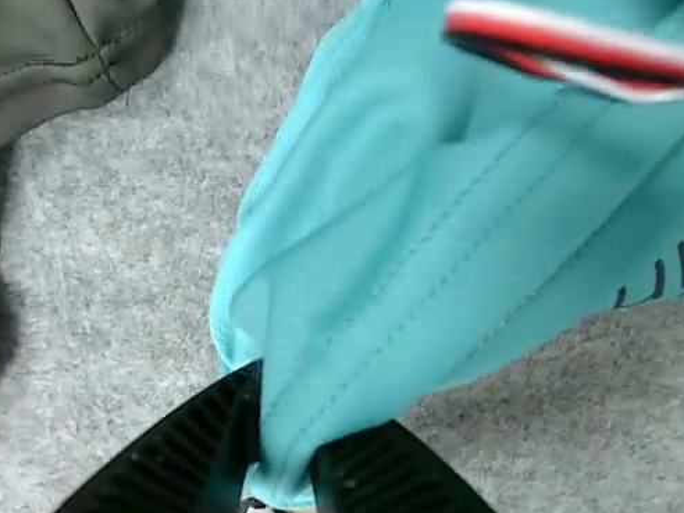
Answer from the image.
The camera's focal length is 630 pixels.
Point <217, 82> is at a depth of 7.6 inches.
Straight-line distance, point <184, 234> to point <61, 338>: 2.5 inches.
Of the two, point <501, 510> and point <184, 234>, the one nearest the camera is point <184, 234>.
